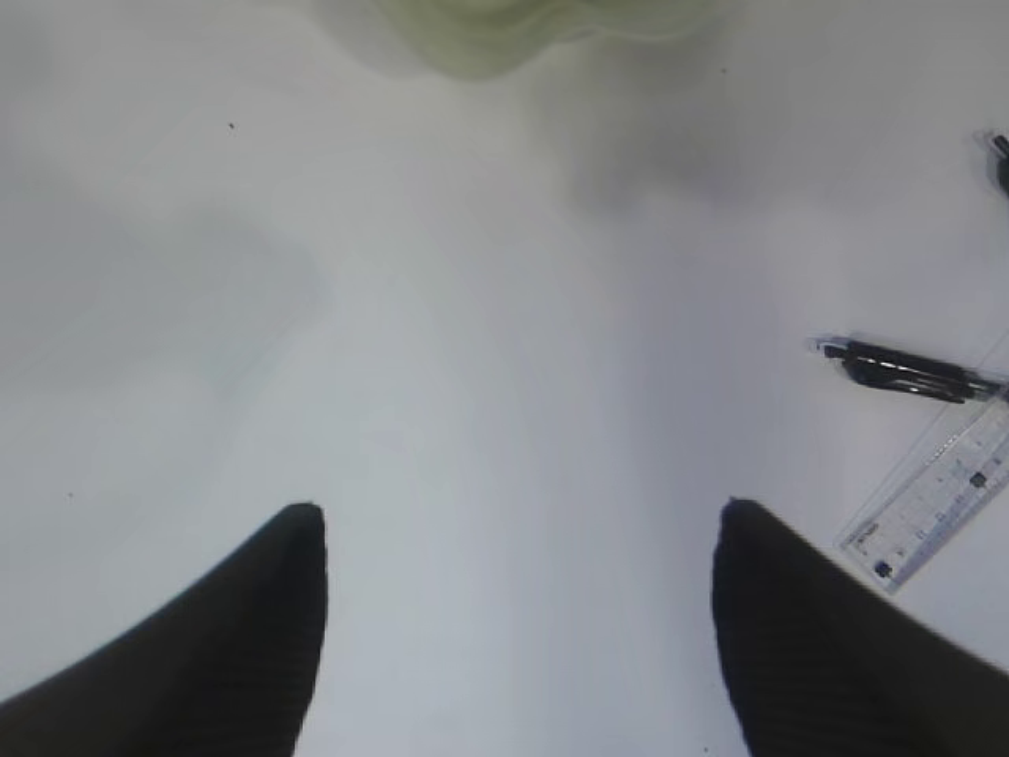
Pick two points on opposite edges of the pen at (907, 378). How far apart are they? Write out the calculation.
Actual size ≈ 1.5 cm
Edge pixels: (904, 393), (913, 354)
Apparent size = sqrt((913 - 904)^2 + (393 - 354)^2) = 40 px
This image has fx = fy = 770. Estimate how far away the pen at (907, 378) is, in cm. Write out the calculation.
Distance from the camera = focal length * actual size / apparent size = 770 * 1.5 / 40 = 28.9 cm
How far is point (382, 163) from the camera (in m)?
0.31
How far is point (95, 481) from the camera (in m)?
0.31
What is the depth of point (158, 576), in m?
0.31
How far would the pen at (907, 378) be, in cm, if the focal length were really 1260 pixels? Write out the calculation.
Distance from the camera = focal length * actual size / apparent size = 1260 * 1.5 / 40 = 47.2 cm
